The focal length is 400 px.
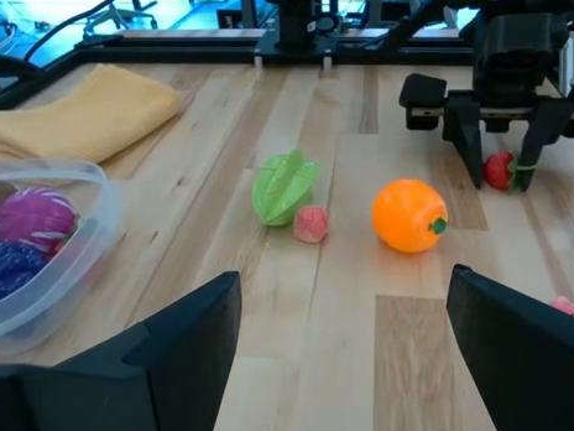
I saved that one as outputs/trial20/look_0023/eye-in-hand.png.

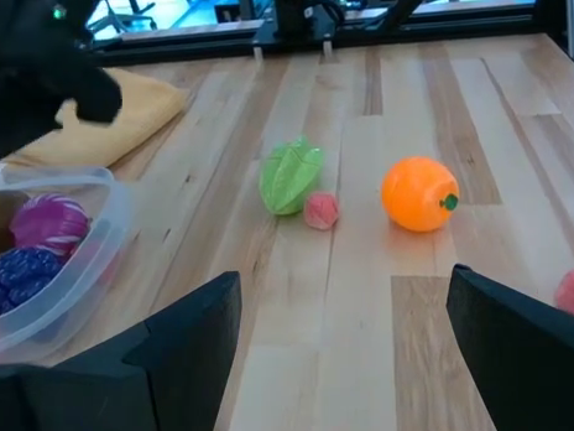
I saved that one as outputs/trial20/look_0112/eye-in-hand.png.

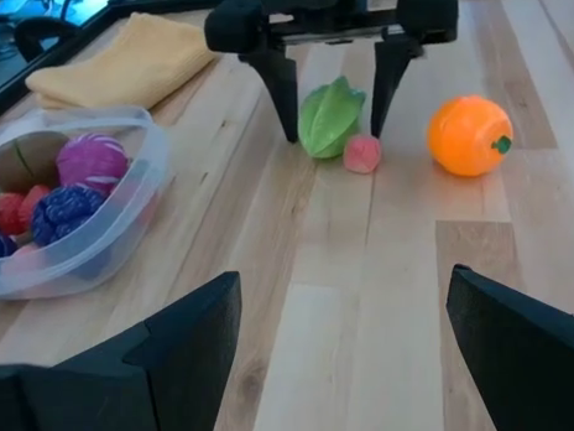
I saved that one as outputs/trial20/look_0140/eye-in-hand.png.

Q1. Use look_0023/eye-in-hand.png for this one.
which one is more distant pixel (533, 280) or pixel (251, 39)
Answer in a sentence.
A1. As for pixel (533, 280) and pixel (251, 39), the farther away is pixel (251, 39).

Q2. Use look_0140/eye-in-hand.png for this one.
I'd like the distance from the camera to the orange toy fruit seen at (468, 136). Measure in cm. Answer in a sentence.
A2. The orange toy fruit seen at (468, 136) is at a depth of 26.0 cm.

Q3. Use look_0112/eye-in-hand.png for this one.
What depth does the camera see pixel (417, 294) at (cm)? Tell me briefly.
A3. Measured from the camera, pixel (417, 294) is 26.5 cm away.

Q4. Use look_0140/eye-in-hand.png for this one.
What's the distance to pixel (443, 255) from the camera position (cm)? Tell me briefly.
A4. From the lens, pixel (443, 255) is about 24.6 cm away.

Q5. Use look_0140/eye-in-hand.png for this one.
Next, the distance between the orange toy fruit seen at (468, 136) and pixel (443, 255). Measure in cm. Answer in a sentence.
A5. The vector from the orange toy fruit seen at (468, 136) to pixel (443, 255) has a length of 8.2 cm.

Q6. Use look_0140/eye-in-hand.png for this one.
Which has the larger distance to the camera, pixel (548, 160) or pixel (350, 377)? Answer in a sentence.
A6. Of pixel (548, 160) and pixel (350, 377), the one farther from the camera is pixel (548, 160).

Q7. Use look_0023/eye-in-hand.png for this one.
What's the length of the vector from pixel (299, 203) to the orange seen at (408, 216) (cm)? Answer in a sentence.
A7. A string stretched from pixel (299, 203) to the orange seen at (408, 216) would measure 9.1 cm.

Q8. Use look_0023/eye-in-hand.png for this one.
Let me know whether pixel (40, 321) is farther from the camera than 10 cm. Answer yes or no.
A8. Yes.

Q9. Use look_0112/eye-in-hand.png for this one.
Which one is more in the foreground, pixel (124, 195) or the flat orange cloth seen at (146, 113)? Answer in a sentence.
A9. In the depth comparison of pixel (124, 195) and the flat orange cloth seen at (146, 113), the closer one is pixel (124, 195).

